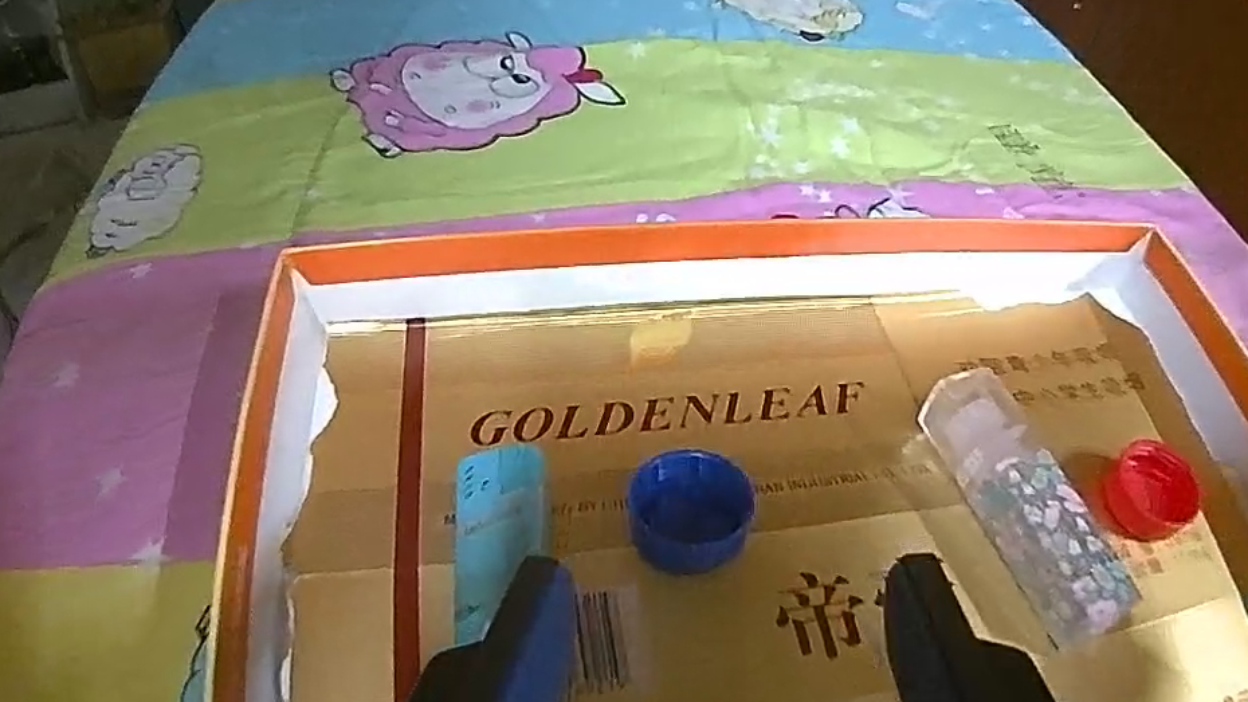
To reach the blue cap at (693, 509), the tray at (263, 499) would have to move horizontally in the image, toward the right.
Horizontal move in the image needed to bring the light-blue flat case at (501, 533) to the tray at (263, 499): left.
